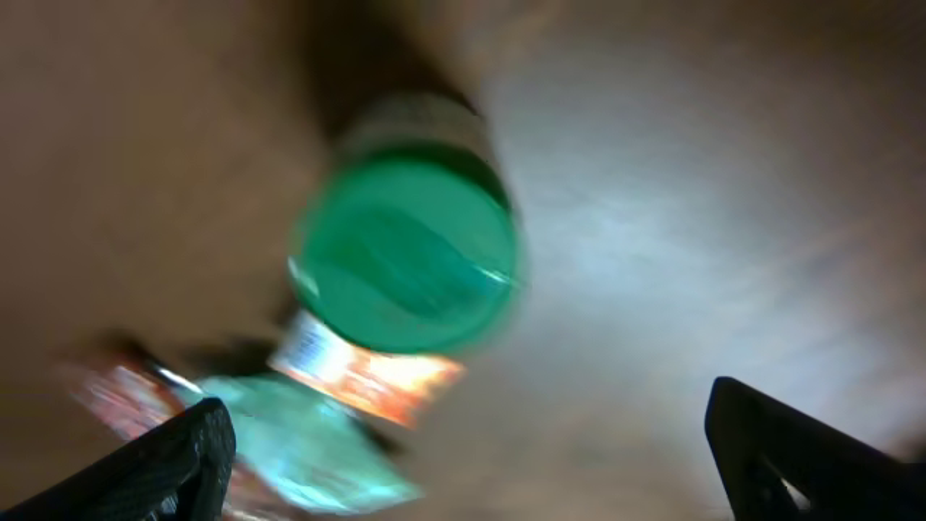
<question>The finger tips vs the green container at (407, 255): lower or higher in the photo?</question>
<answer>lower</answer>
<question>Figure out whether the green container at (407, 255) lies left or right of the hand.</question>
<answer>left</answer>
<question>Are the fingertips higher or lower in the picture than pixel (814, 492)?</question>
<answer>higher</answer>
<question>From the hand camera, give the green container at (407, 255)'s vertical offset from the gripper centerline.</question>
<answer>up 0.8 inches</answer>
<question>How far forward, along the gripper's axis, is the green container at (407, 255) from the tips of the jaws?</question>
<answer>1.6 inches</answer>
